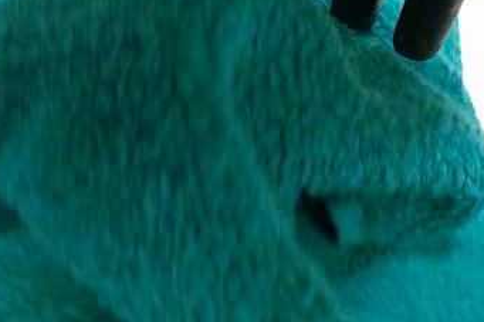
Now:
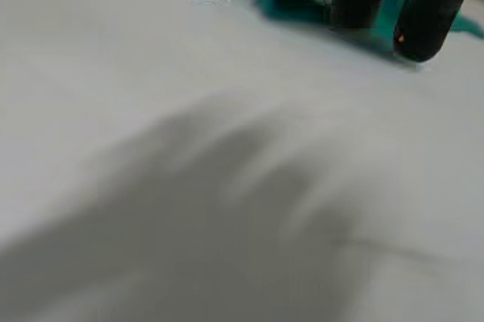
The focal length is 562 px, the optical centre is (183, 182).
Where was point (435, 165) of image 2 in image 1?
out of view
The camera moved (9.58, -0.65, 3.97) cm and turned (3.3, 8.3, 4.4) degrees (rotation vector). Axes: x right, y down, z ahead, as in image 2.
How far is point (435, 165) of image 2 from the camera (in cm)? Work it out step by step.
Same point in image 1: out of view, so can't triangulate
Depth: about 25.9 cm
